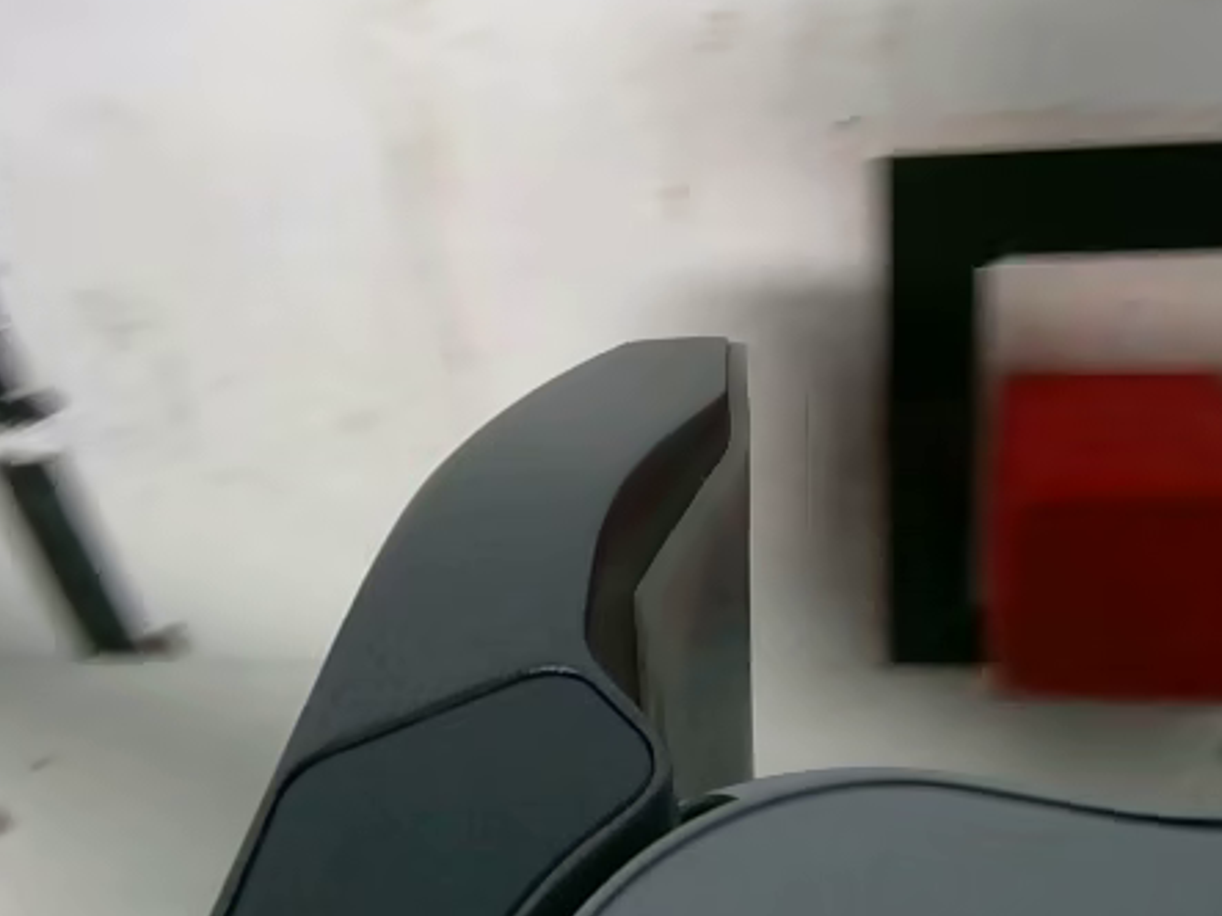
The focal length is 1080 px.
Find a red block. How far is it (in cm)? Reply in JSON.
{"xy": [1143, 520], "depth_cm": 15.2}
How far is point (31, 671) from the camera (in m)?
0.260
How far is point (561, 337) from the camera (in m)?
0.190
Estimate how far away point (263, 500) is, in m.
0.220
